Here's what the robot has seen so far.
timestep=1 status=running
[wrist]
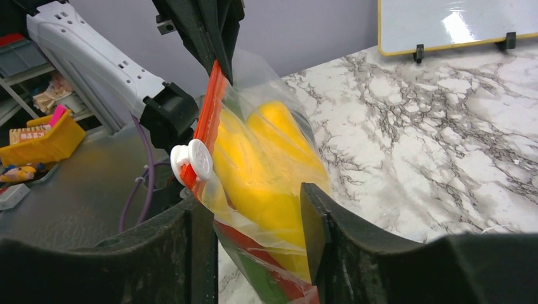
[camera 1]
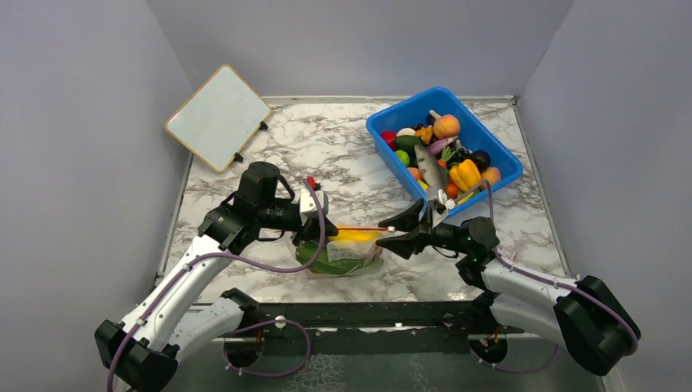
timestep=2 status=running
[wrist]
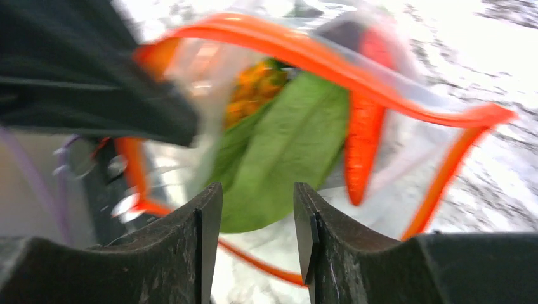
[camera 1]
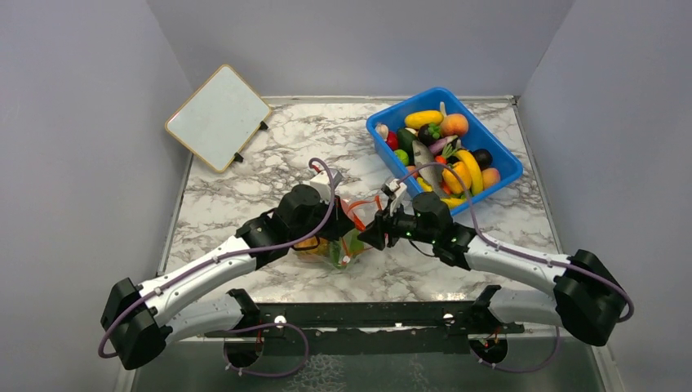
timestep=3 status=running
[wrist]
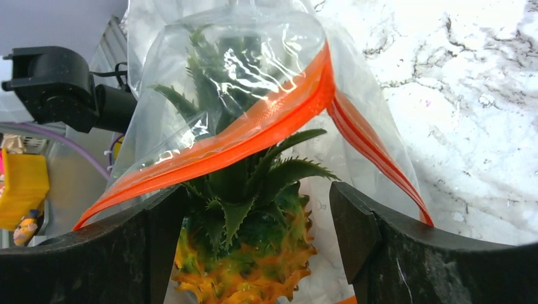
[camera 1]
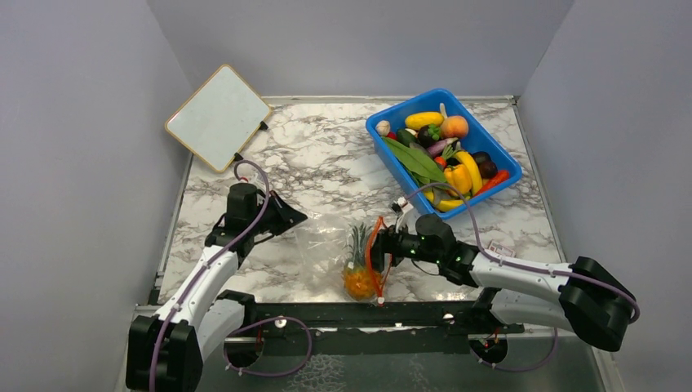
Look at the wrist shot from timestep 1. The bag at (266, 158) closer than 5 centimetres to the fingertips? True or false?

true

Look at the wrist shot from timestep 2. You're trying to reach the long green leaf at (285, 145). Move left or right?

right

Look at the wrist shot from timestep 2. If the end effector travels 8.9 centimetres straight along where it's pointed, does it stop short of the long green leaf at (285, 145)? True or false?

false

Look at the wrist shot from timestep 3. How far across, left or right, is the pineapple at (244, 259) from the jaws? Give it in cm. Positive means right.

-0.7

